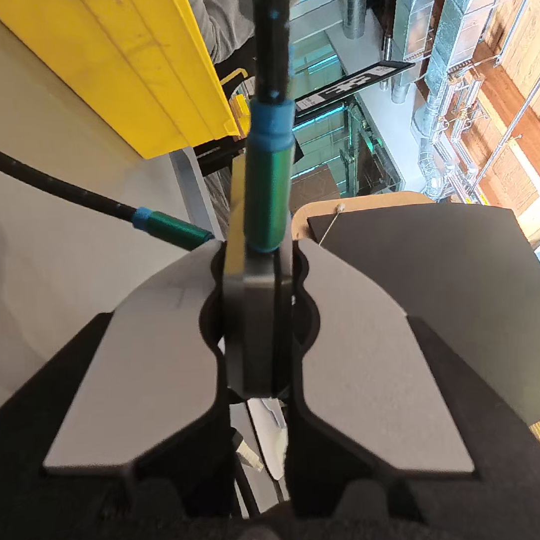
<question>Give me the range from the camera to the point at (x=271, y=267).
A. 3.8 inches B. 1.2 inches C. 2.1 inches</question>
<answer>A</answer>
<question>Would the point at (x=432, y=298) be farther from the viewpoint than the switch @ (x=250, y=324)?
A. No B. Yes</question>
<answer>B</answer>
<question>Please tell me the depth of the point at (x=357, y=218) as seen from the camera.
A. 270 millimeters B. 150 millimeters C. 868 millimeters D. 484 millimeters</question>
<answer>D</answer>
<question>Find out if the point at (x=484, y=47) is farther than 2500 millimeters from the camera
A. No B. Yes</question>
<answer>B</answer>
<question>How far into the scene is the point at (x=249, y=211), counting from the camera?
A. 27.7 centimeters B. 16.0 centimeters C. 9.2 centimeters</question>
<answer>C</answer>
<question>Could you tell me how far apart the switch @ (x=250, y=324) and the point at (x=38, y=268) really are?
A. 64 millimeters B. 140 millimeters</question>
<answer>B</answer>
